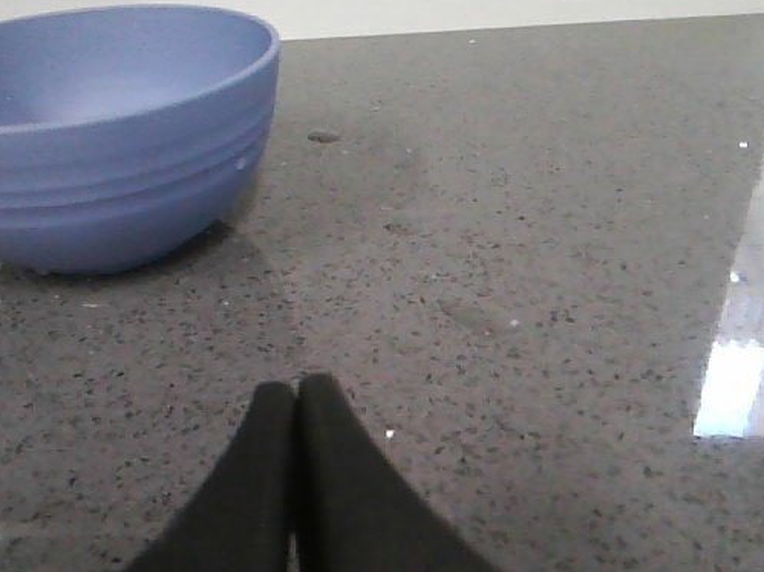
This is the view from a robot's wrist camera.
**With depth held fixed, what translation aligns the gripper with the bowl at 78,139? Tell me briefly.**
Approximately 6.1 centimeters to the left and 2.1 centimeters up.

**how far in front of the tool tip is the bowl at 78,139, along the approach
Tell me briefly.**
10.6 centimeters in the pointing direction.

